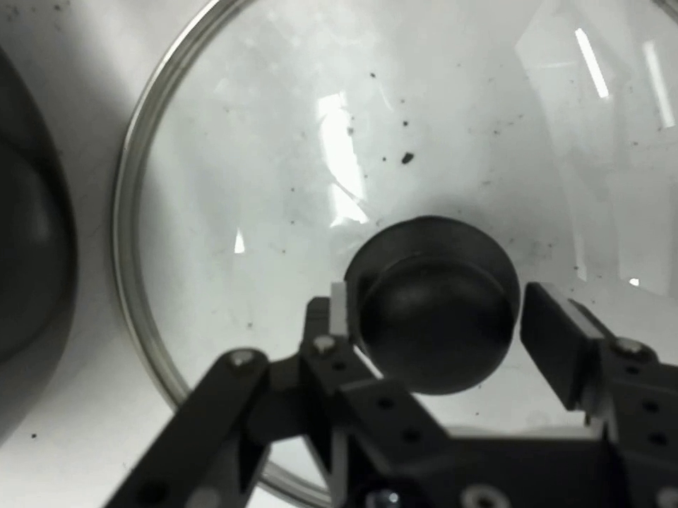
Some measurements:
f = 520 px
From where this photo was taken, how far away is the lid seen at (244,156)? A rough figure will do. 20 cm
Which one is more distant from the lens: the black knob seen at (436,339) or the spot at (571,294)? the spot at (571,294)
Of the spot at (392,372) and the spot at (513,251), which has the smaller depth? the spot at (392,372)
What's the depth to the spot at (310,273)? A rough figure will do. 21 cm
